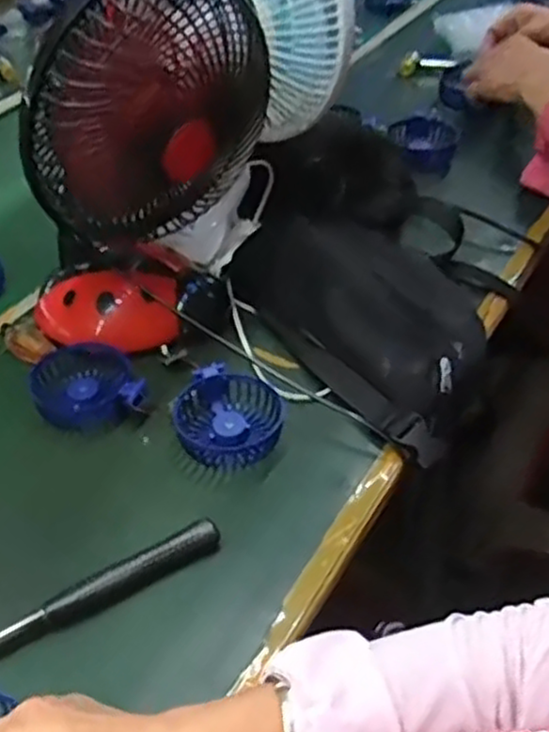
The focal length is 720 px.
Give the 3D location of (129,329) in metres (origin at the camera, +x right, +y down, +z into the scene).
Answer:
(-0.141, -0.033, 0.685)

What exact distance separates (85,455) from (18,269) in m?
0.732

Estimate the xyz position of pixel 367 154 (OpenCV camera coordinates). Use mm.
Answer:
(91, -216, 808)

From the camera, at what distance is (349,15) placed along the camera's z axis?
651 mm

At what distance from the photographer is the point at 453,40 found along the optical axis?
1.168 m

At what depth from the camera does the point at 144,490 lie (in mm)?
579

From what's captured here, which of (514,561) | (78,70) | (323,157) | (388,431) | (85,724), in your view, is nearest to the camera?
(85,724)

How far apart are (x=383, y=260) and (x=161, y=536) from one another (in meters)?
0.306

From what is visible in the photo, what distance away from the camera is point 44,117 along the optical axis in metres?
0.512

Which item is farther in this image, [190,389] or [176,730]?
[190,389]

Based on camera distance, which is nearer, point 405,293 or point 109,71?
point 109,71

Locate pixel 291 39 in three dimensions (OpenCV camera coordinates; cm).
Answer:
(1.0, -27.6, 66.8)

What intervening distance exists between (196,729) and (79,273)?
47.6 cm

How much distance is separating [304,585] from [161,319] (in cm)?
29.7

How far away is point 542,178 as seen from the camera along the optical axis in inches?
32.33

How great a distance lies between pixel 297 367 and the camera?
658 millimetres

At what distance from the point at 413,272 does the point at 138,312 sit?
0.248 metres

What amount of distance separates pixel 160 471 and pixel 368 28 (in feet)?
3.289

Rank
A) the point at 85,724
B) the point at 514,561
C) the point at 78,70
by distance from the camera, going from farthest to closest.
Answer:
the point at 514,561
the point at 78,70
the point at 85,724

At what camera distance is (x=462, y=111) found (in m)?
0.969

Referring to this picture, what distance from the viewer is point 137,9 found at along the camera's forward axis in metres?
0.517

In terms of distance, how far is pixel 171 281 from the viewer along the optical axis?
2.262 feet

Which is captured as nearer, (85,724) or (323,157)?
(85,724)
